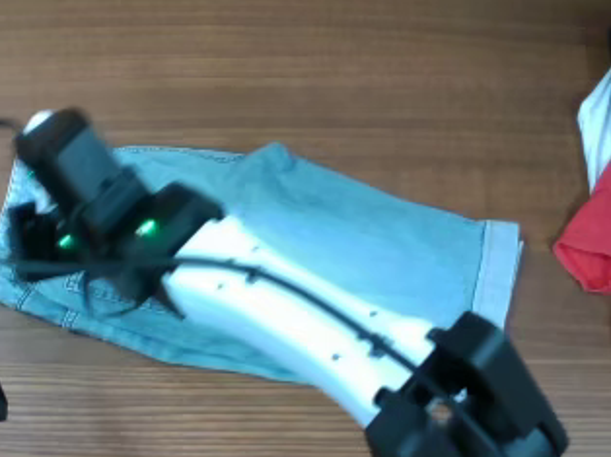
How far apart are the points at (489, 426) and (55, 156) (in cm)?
32.5
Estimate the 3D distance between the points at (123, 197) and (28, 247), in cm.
12.9
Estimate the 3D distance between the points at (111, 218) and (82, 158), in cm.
4.8
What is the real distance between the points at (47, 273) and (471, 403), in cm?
36.2
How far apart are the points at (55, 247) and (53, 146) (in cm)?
13.2
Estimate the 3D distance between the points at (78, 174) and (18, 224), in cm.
12.5
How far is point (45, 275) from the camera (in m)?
0.734
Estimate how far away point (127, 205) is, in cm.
63.3
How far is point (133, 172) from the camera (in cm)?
63.1
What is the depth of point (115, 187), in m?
0.626
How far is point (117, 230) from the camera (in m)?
0.633
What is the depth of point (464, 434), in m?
0.507
